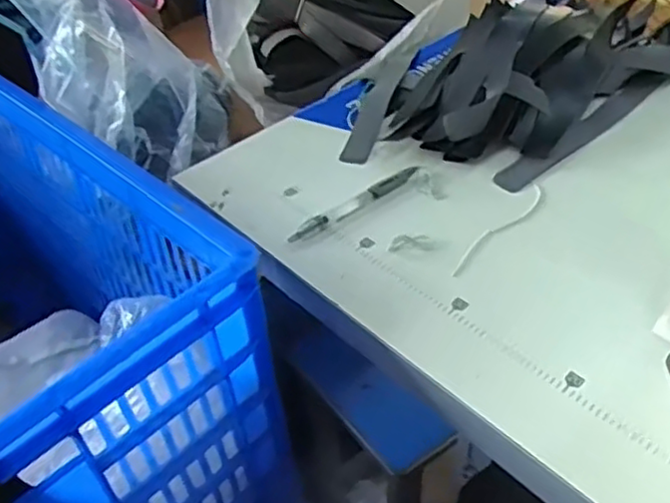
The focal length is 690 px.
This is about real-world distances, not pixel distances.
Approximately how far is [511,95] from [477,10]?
0.26m

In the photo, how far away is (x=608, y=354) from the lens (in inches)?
18.74

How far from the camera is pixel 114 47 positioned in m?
0.70

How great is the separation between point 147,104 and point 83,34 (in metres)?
0.14

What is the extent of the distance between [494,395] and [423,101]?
350 millimetres

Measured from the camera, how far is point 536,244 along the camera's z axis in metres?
0.56

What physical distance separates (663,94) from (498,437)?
1.534ft

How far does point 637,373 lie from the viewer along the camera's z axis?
0.46 meters

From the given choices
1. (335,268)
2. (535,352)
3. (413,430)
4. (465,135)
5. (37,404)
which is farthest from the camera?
(413,430)

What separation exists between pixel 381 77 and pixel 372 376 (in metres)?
0.36

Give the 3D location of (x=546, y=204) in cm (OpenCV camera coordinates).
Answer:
(18.5, -4.1, 59.9)

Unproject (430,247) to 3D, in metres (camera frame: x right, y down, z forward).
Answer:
(0.078, -0.004, 0.563)

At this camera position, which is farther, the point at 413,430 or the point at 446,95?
the point at 413,430

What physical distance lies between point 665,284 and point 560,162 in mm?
169

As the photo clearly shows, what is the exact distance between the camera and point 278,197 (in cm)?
63.4

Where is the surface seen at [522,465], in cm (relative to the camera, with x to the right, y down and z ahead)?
(11.3, 12.9, 41.5)

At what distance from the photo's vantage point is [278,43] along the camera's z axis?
97.8cm

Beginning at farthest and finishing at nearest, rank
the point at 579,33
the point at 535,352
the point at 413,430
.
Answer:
the point at 413,430 → the point at 579,33 → the point at 535,352

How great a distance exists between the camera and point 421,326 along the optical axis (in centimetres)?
49.8

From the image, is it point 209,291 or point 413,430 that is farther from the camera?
point 413,430

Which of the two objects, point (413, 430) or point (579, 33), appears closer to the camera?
point (579, 33)

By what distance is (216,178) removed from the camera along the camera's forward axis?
65.5 cm

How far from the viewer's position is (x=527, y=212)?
59.3 centimetres
